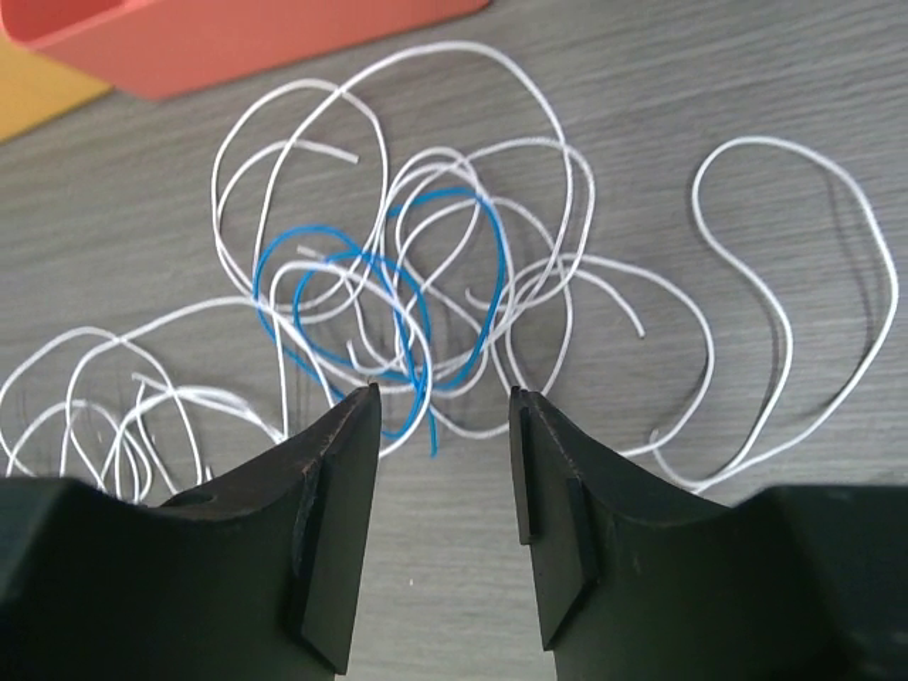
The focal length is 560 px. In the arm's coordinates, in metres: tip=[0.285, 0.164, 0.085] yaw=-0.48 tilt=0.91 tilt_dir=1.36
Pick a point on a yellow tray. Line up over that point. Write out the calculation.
Yellow tray: at (39, 88)
Going straight down, the gripper lands at: (507, 385)
Error right in the image ≈ -0.209 m
Error up in the image ≈ 0.130 m
Image right, in the arm's axes = (cos(yaw), sin(yaw)) = (cos(-0.48), sin(-0.48)) = (0.887, -0.462)
Image up, in the arm's axes = (-sin(yaw), cos(yaw)) = (0.462, 0.887)
Move = error right × image right + error up × image up = -0.209 × (0.887, -0.462) + 0.130 × (0.462, 0.887) = (-0.125, 0.212) m
Goal = tip + move = (0.285, 0.164) + (-0.125, 0.212) = (0.160, 0.376) m
Distance to move = √((-0.125)² + 0.212²) = 0.246 m
Already lined up (within 0.02 m)? 0.246 ≥ 0.02, so no
